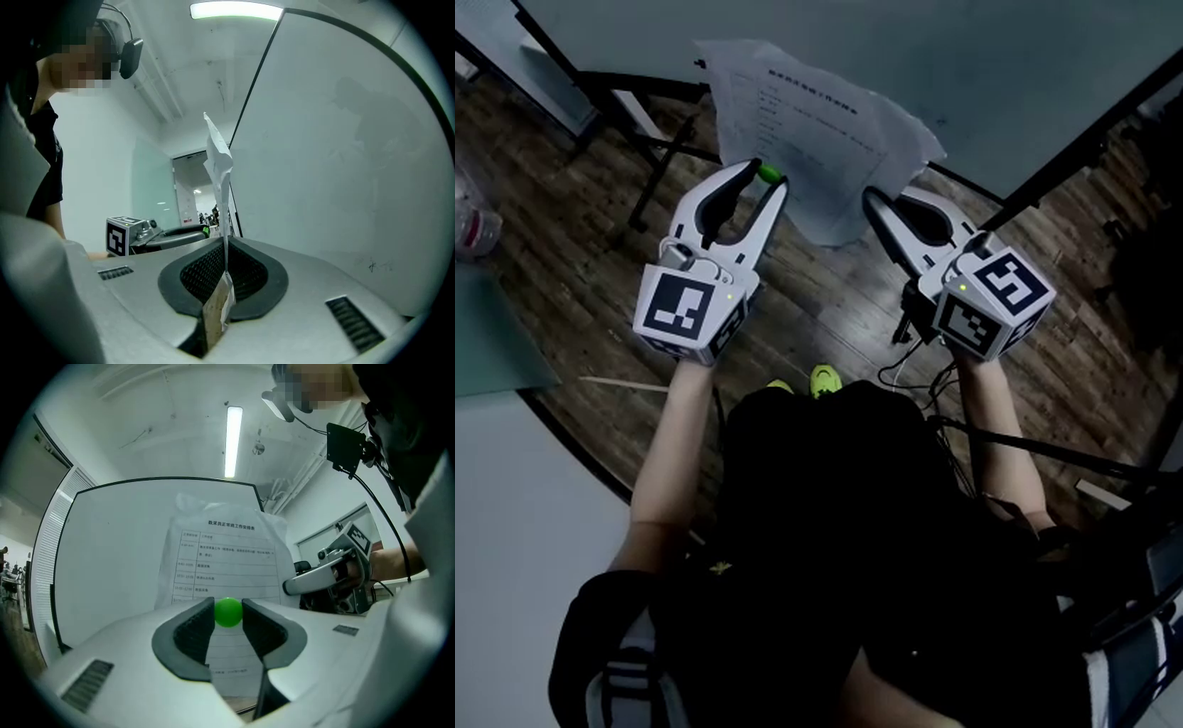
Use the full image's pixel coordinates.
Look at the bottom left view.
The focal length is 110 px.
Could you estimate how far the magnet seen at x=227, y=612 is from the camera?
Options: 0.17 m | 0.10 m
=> 0.10 m
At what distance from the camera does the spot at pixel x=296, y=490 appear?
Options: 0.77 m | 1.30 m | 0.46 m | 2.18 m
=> 2.18 m
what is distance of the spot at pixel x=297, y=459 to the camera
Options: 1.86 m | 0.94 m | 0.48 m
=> 1.86 m
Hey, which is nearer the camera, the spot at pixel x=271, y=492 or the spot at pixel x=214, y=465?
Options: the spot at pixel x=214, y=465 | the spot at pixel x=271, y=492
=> the spot at pixel x=214, y=465
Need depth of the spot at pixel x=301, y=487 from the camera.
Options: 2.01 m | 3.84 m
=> 2.01 m
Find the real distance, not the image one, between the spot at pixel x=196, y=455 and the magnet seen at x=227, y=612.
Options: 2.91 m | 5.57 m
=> 2.91 m
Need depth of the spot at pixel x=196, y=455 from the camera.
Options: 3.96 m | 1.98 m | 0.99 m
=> 1.98 m
